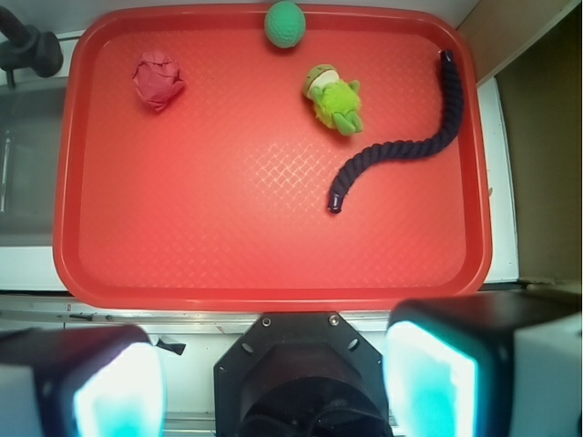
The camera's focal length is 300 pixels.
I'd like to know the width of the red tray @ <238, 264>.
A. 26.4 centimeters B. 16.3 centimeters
A
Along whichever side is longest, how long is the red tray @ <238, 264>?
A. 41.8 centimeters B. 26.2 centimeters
A
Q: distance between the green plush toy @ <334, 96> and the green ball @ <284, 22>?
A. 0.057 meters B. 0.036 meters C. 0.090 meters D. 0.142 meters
C
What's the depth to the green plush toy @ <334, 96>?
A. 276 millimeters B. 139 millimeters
A
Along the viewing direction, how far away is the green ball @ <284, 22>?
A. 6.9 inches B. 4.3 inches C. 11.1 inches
C
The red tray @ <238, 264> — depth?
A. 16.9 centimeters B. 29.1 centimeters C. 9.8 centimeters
B
